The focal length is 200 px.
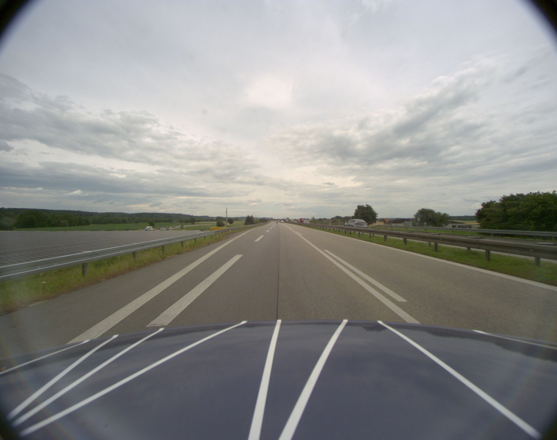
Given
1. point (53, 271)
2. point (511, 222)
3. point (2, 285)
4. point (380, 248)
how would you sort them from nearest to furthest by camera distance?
point (2, 285), point (53, 271), point (380, 248), point (511, 222)

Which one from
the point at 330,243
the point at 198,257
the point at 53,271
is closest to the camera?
the point at 53,271

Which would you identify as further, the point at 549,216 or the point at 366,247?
the point at 549,216

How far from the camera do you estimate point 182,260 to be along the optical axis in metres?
8.51

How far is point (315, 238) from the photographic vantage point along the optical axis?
54.8ft

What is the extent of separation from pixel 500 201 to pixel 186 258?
1734 inches

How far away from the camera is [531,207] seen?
2214 centimetres

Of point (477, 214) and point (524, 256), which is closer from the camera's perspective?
point (524, 256)

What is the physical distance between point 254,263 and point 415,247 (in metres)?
8.57

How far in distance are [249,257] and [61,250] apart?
68.0 meters

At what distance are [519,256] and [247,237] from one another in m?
17.7

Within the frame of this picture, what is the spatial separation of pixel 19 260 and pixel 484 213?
87501 mm

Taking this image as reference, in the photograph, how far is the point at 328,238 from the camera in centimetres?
1608

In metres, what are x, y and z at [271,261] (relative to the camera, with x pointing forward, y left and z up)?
(7.97, 0.31, -1.59)

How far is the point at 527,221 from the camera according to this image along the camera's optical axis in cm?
2225

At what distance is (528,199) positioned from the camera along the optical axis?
2319cm

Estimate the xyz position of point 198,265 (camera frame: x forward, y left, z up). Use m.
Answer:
(7.57, 3.14, -1.67)

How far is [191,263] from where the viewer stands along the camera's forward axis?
25.7 feet

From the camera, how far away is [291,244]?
12.9 m

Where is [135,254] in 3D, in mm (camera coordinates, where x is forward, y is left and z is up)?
(7356, 5426, -1227)

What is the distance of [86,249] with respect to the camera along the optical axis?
54.5m

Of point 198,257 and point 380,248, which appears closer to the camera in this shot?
point 198,257

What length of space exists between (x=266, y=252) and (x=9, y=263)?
59680 mm
